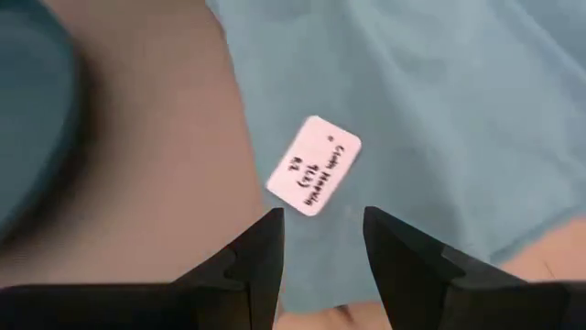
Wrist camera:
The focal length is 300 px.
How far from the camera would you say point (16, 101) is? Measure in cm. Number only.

19.7

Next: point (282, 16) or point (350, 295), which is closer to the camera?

point (350, 295)

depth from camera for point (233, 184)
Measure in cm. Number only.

17.0

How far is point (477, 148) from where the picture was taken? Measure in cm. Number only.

16.0

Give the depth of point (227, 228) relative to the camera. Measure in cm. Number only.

16.3

